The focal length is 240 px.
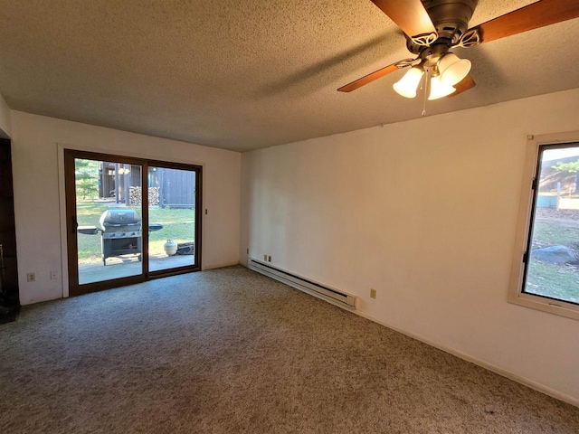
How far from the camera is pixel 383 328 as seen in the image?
2809mm

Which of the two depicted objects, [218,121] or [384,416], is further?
[218,121]

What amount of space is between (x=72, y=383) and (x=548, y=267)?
382 centimetres

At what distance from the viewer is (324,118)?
2.72 m

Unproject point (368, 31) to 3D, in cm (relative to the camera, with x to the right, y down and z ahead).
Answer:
(42, -100, 131)

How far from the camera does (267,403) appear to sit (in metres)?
1.73

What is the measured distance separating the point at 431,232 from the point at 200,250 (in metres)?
3.84

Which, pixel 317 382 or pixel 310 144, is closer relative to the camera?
pixel 317 382

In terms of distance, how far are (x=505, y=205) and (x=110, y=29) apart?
3.09 m

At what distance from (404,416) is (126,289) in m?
3.77

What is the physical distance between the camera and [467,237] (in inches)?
90.4

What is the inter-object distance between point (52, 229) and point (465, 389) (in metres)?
4.80

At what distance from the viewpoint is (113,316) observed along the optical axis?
2846 mm

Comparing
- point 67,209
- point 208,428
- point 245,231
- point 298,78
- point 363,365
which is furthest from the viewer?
point 245,231

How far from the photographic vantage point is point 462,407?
177 centimetres

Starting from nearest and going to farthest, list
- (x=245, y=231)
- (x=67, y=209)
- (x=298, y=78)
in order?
(x=298, y=78)
(x=67, y=209)
(x=245, y=231)

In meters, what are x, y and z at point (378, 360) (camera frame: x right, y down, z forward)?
(0.82, 1.32, 2.25)

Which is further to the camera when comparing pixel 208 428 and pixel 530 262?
pixel 530 262

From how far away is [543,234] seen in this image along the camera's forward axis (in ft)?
6.51

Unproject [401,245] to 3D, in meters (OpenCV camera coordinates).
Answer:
(1.26, 0.32, 2.74)

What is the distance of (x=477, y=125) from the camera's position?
7.30 feet

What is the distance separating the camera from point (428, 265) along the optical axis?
2.54 meters

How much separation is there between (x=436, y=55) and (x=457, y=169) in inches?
59.9
